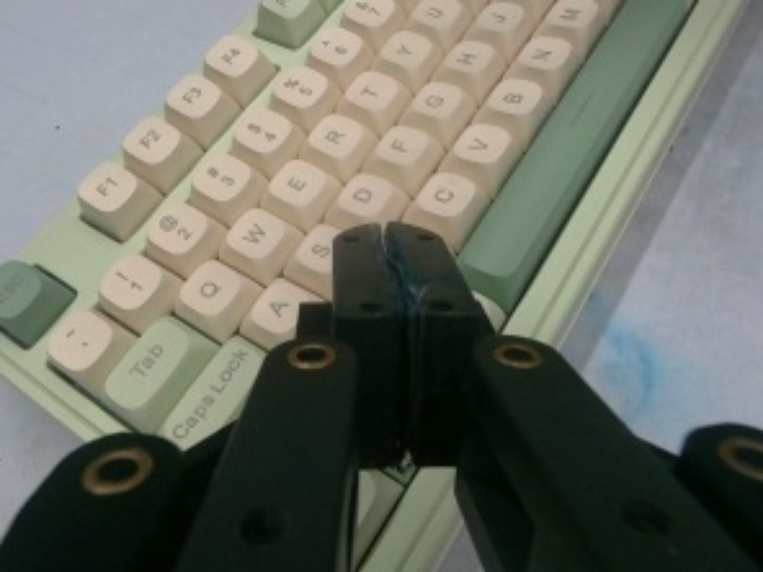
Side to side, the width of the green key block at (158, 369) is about 1.7 cm.
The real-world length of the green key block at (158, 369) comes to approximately 2.5 cm.
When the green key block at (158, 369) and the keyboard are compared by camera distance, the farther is the keyboard.
